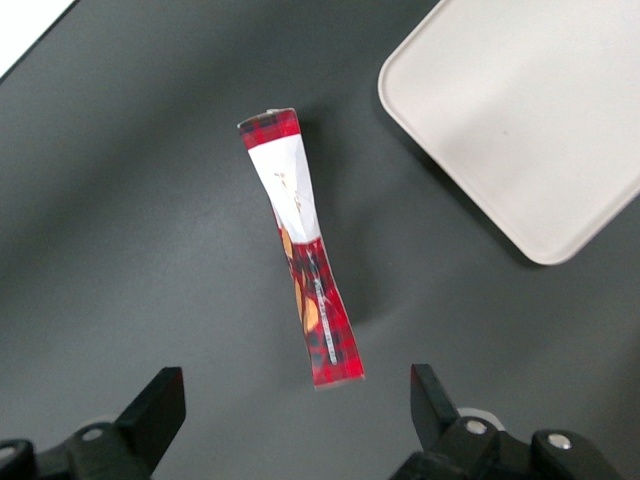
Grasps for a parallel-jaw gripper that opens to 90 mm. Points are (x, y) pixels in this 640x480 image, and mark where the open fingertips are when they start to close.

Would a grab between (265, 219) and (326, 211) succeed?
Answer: Yes

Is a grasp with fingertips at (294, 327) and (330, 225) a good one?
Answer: No

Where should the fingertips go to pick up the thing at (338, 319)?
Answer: [[282, 259], [338, 244]]

